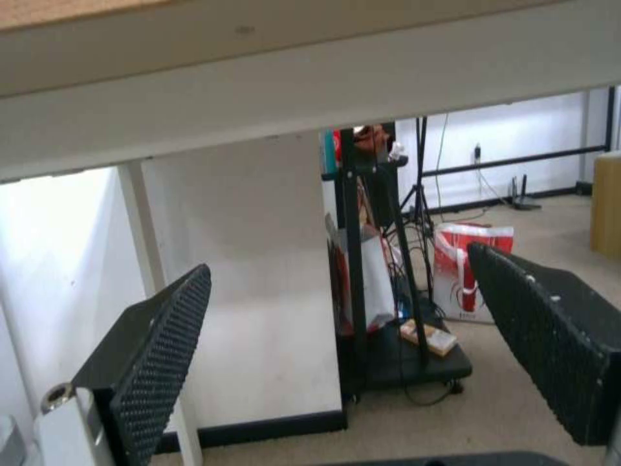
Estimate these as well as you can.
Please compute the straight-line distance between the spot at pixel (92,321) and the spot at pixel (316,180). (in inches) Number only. 28.2
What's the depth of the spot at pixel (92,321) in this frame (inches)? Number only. 35.5
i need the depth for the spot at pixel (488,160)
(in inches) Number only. 117.0
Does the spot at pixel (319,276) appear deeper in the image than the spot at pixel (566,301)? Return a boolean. true
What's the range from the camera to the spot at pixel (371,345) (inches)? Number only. 46.2
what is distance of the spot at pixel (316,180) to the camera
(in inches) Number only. 32.9
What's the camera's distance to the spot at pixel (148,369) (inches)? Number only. 2.9
